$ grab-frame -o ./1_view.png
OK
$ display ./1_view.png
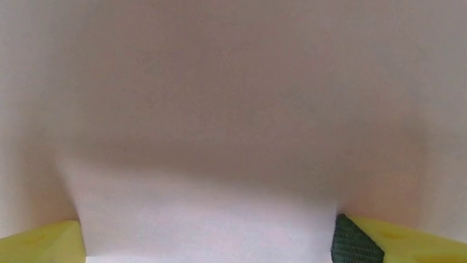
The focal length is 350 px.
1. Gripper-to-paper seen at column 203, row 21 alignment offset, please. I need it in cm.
0.2 cm left; 5.6 cm up
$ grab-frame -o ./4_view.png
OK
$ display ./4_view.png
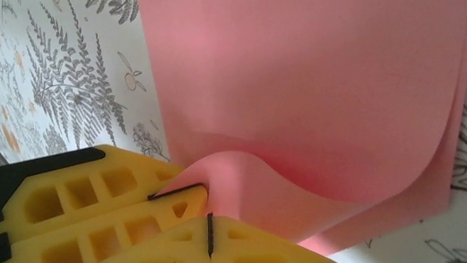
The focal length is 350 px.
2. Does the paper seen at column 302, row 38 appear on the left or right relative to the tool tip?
Right
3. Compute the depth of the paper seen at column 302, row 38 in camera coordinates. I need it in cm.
Approximately 8.1 cm
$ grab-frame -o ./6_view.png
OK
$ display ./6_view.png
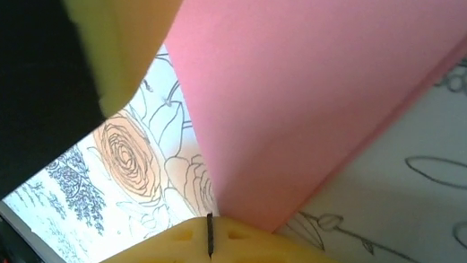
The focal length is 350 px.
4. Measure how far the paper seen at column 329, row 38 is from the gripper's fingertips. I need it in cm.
Approximately 6.2 cm
